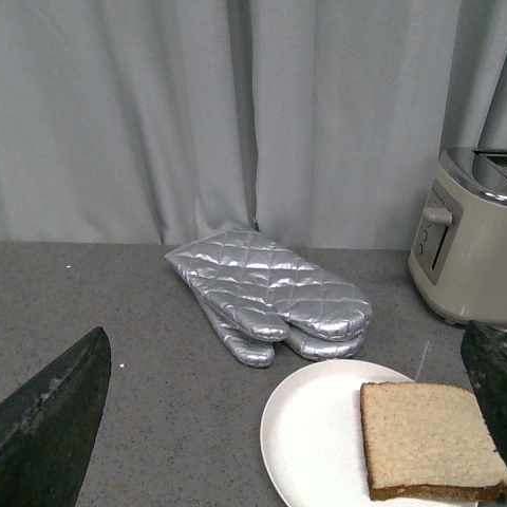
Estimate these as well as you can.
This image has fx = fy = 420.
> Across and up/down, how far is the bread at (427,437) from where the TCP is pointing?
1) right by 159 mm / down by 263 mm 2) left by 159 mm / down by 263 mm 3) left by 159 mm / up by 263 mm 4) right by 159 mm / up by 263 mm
1)
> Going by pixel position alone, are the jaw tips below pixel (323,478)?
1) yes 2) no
2)
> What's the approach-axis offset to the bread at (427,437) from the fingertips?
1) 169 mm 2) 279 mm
1)
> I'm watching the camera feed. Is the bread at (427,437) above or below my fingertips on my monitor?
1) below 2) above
1)
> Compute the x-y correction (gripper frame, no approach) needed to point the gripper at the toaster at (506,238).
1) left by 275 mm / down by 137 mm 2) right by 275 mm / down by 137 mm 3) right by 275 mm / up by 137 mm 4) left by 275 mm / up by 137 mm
2)
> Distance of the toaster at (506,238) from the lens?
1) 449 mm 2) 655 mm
1)
